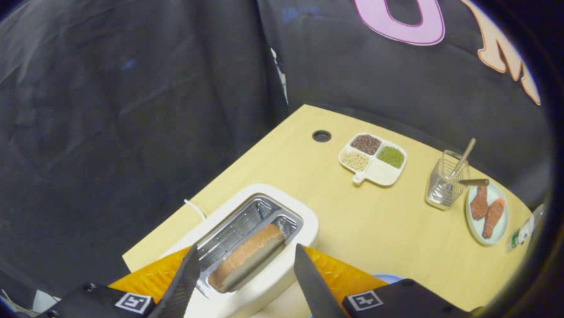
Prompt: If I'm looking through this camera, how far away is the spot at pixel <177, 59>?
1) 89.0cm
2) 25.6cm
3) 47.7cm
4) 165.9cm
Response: 3) 47.7cm

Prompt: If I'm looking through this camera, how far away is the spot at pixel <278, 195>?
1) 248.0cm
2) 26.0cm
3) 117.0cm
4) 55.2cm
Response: 2) 26.0cm

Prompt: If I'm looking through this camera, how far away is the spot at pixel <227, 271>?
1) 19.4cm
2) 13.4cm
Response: 2) 13.4cm

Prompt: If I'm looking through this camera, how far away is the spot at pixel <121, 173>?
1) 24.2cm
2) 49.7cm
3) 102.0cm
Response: 2) 49.7cm

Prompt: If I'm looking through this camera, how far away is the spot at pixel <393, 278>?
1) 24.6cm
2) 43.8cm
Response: 1) 24.6cm

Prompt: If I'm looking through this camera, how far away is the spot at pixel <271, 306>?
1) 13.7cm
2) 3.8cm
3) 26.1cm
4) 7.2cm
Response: 3) 26.1cm

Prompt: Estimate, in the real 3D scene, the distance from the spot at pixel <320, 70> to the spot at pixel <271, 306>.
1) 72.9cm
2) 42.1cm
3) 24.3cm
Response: 1) 72.9cm

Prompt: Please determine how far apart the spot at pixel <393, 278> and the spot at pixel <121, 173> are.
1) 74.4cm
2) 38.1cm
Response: 1) 74.4cm

